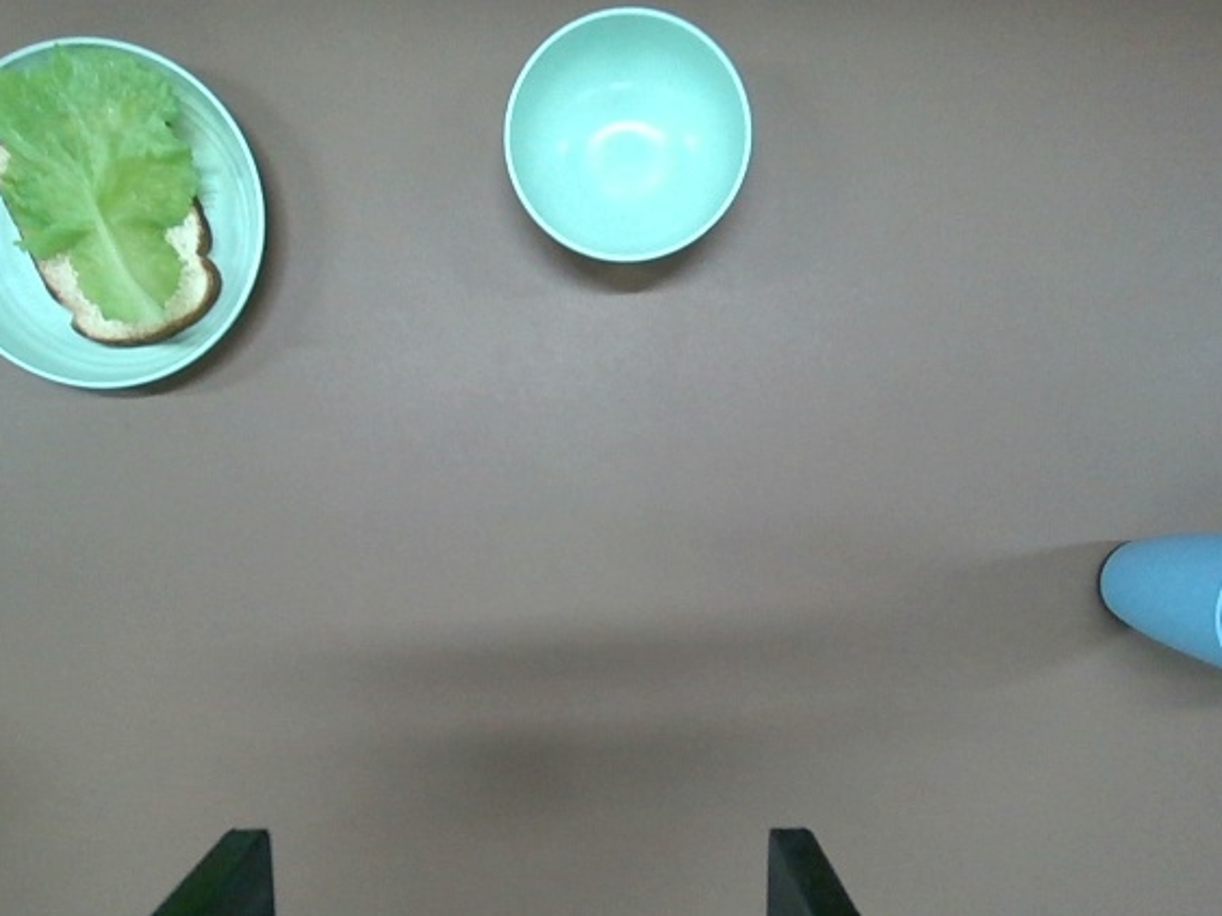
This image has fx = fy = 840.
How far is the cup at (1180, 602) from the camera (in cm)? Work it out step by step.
Physical span ~ 6.7 cm
Opposite edges: (1180, 535), (1180, 652)
Span in the image = 652 - 535 = 117 px
Distance = focal length * physical span / span in the image = 840 * 6.7 / 117 = 48.1 cm
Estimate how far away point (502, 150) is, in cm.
50.8
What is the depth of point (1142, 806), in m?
0.545
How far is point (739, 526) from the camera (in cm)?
52.8
